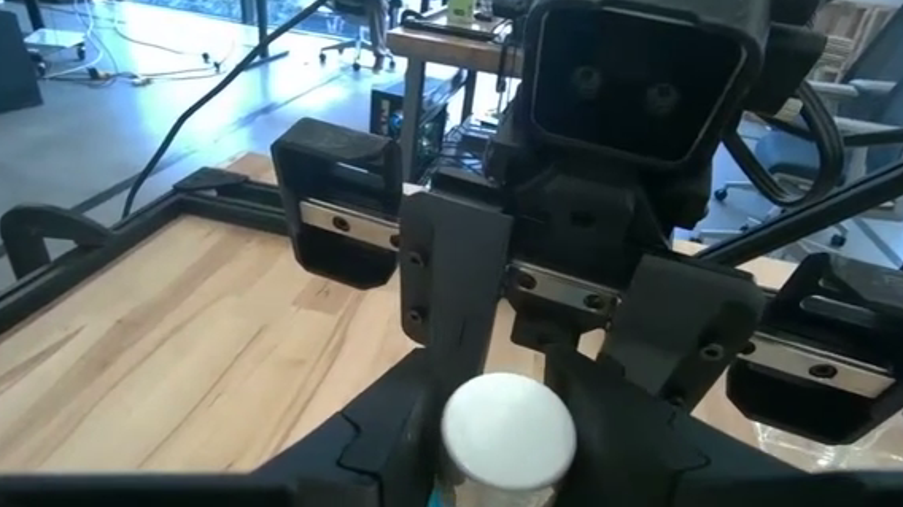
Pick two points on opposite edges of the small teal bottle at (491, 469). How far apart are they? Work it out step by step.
Real size: about 1.9 cm
Edge pixels: (442, 461), (560, 481)
Size in pixels = sqrt((560 - 442)^2 + (481 - 461)^2) = 120 px
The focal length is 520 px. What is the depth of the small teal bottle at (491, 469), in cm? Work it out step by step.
Depth = focal length * real size / size in pixels = 520 * 1.9 / 120 = 8.2 cm
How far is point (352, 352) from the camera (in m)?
0.42
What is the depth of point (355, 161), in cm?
14.5
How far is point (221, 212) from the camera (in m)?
0.57
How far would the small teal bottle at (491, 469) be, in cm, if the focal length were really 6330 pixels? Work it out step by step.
Depth = focal length * real size / size in pixels = 6330 * 1.9 / 120 = 100.2 cm
